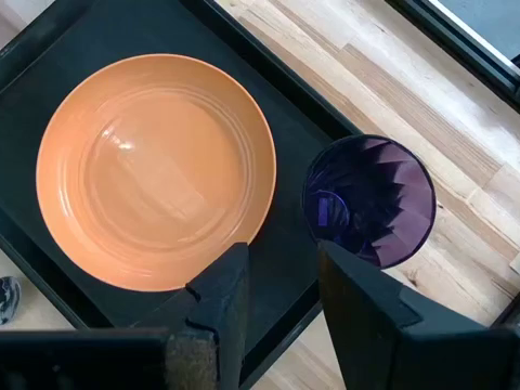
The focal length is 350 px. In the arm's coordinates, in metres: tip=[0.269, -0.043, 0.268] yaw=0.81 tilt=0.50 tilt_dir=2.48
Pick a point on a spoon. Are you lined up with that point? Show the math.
Spoon: pixel (0, 299)
Where the gripper would land: (277, 248)
Offset right in the picture ≈ -0.293 m
Offset up in the picture ≈ -0.054 m
Picture right, in the arm's axes = (cos(yaw), sin(yaw)) = (cos(0.81), sin(0.81)) = (0.689, 0.724)
Picture up, in the arm's axes = (-sin(yaw), cos(yaw)) = (-0.724, 0.689)
Move = offset right × picture right + offset up × picture up = -0.293 × (0.689, 0.724) + (-0.054) × (-0.724, 0.689) = (-0.163, -0.249) m
Target = tip + move = (0.269, -0.043) + (-0.163, -0.249) = (0.106, -0.292) m
Length of the move = √((-0.163)² + (-0.249)²) = 0.298 m
Lined up (within 0.02 m)? 0.298 ≥ 0.02, so no
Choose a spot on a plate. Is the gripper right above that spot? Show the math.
Plate: pixel (156, 172)
Where the gripper would land: (277, 248)
Offset right in the picture ≈ -0.134 m
Offset up in the picture ≈ 0.084 m
Picture right, in the arm's axes = (cos(yaw), sin(yaw)) = (cos(0.81), sin(0.81)) = (0.689, 0.724)
Picture up, in the arm's axes = (-sin(yaw), cos(yaw)) = (-0.724, 0.689)
Move = offset right × picture right + offset up × picture up = -0.134 × (0.689, 0.724) + 0.084 × (-0.724, 0.689) = (-0.153, -0.039) m
Target = tip + move = (0.269, -0.043) + (-0.153, -0.039) = (0.116, -0.082) m
Length of the move = √((-0.153)² + (-0.039)²) = 0.158 m
Lined up (within 0.02 m)? 0.158 ≥ 0.02, so no
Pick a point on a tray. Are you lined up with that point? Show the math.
Tray: pixel (87, 33)
Where the gripper would land: (277, 248)
Offset right in the picture ≈ -0.225 m
Offset up in the picture ≈ 0.255 m
Picture right, in the arm's axes = (cos(yaw), sin(yaw)) = (cos(0.81), sin(0.81)) = (0.689, 0.724)
Picture up, in the arm's axes = (-sin(yaw), cos(yaw)) = (-0.724, 0.689)
Move = offset right × picture right + offset up × picture up = -0.225 × (0.689, 0.724) + 0.255 × (-0.724, 0.689) = (-0.340, 0.013) m
Target = tip + move = (0.269, -0.043) + (-0.340, 0.013) = (-0.071, -0.030) m
Length of the move = √((-0.340)² + 0.013²) = 0.340 m
Lined up (within 0.02 m)? 0.340 ≥ 0.02, so no
